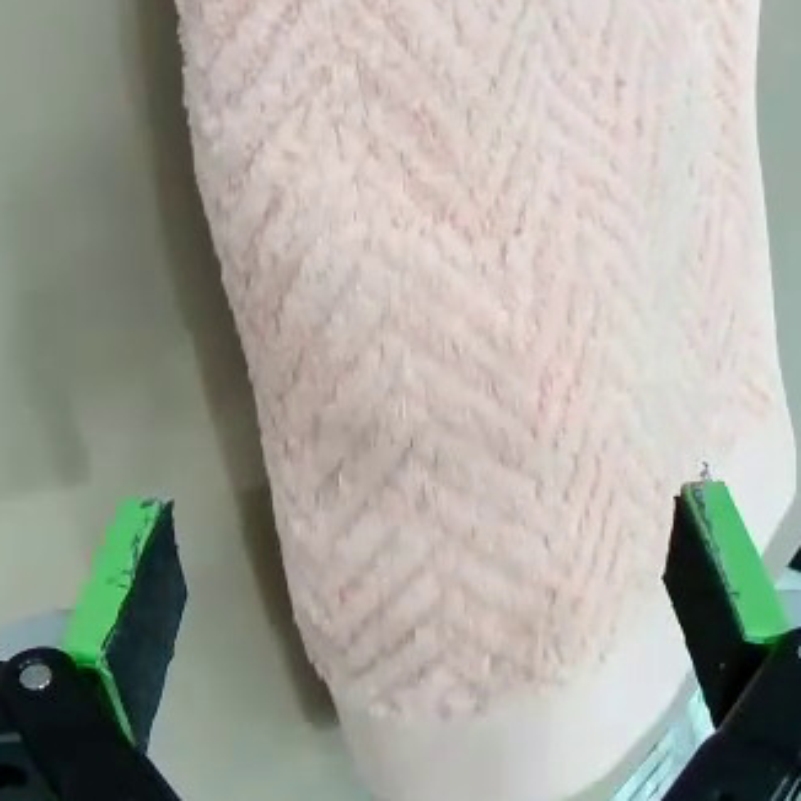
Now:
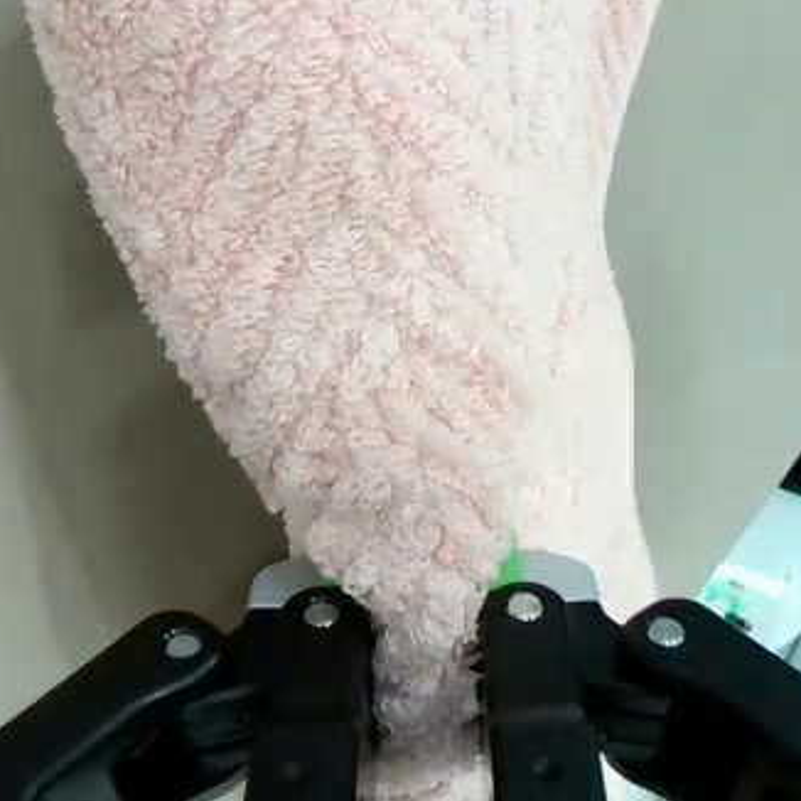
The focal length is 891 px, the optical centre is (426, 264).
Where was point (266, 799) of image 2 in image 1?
on the gripper
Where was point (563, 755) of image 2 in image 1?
on the gripper
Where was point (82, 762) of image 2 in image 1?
on the gripper
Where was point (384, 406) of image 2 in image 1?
out of view
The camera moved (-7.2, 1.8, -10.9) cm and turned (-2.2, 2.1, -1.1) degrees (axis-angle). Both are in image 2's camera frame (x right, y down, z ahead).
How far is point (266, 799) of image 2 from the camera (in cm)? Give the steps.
In image 1: it moves with the camera, so can't triangulate
Depth ≈ 7.6 cm
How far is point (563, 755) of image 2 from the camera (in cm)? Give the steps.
In image 1: it moves with the camera, so can't triangulate
Depth ≈ 8.2 cm
